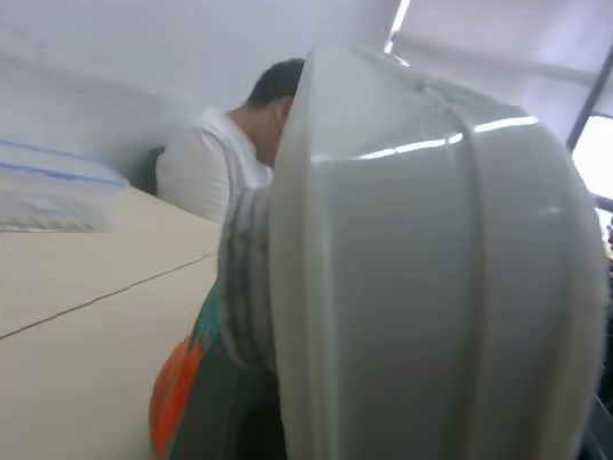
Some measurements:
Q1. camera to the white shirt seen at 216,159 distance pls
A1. approx. 959 millimetres

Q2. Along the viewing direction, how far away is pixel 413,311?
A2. approx. 55 millimetres

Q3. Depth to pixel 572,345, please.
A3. approx. 57 millimetres

